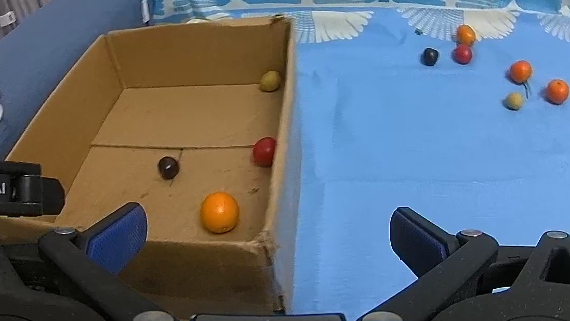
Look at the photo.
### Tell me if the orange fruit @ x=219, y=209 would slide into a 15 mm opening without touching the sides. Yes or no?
no

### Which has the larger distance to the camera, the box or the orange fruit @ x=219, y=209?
the box

